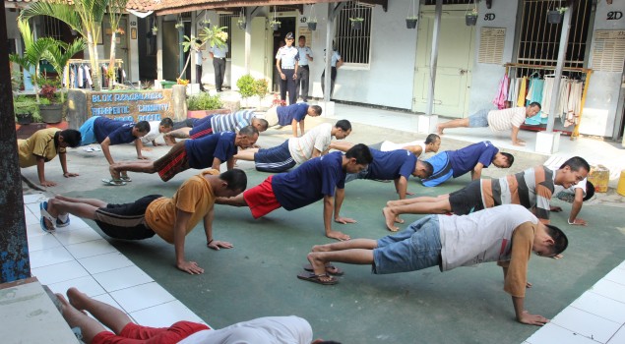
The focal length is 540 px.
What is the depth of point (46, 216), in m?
5.21
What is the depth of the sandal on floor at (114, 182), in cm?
707.8
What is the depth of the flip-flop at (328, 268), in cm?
462.9
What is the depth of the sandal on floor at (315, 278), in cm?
448.0
